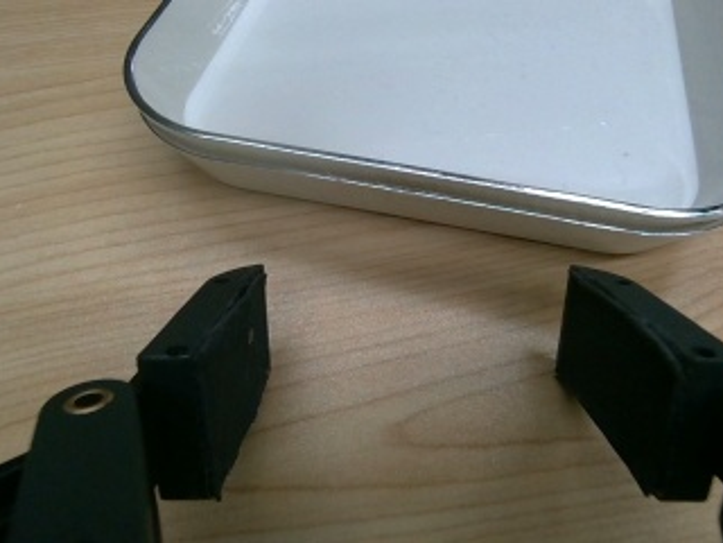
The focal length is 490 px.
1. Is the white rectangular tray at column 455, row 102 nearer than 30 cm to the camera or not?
yes
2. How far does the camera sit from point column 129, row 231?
13.2 cm
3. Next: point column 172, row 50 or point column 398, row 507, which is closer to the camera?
point column 398, row 507
